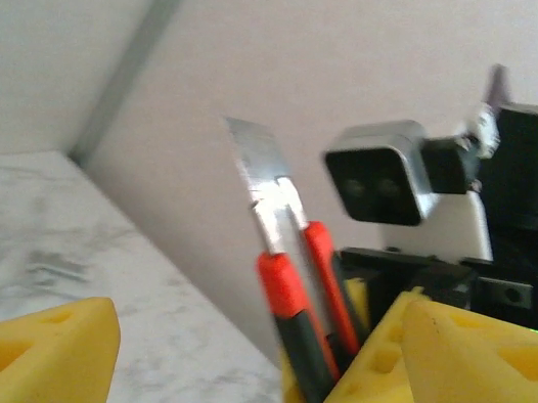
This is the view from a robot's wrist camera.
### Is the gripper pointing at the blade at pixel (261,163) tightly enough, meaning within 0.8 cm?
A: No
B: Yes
A: No

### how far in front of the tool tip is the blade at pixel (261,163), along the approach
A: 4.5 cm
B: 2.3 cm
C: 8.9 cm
A: 4.5 cm

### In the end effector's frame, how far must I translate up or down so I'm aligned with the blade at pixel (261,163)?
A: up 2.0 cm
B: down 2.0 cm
A: up 2.0 cm

